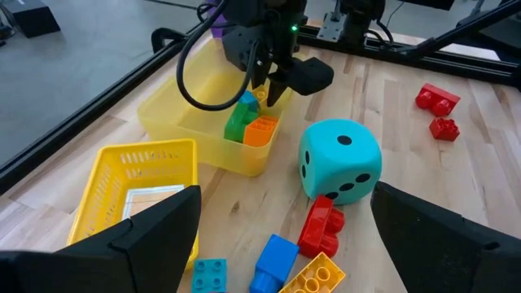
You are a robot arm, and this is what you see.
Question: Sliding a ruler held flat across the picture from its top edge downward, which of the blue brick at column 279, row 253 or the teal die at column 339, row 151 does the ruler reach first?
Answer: the teal die

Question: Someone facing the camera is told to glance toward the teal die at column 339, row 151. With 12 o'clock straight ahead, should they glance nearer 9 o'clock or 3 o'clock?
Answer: 9 o'clock

